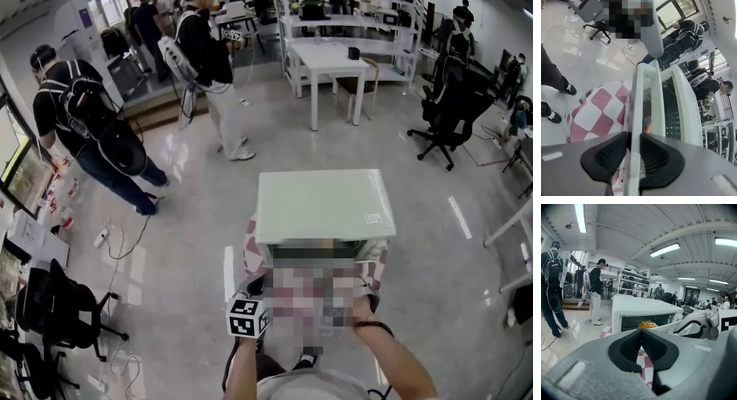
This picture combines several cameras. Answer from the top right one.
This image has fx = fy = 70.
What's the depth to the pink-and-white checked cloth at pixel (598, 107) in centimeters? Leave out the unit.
26.8
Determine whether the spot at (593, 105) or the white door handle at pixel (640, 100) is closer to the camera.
white door handle at pixel (640, 100)
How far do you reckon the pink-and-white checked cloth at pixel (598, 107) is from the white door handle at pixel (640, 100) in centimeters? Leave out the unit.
22.3
